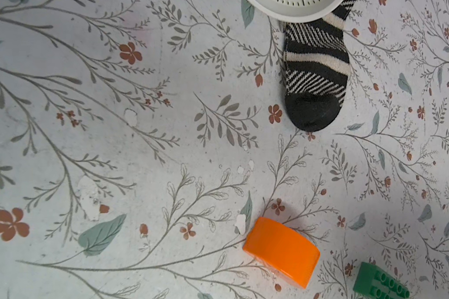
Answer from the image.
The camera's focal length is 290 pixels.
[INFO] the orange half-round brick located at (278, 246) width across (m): 0.032
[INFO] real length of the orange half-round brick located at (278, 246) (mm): 58
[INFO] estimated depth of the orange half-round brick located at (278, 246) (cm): 23.2
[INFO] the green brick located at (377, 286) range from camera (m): 0.307
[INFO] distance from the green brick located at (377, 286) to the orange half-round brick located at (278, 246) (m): 0.146
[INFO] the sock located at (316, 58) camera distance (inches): 10.7
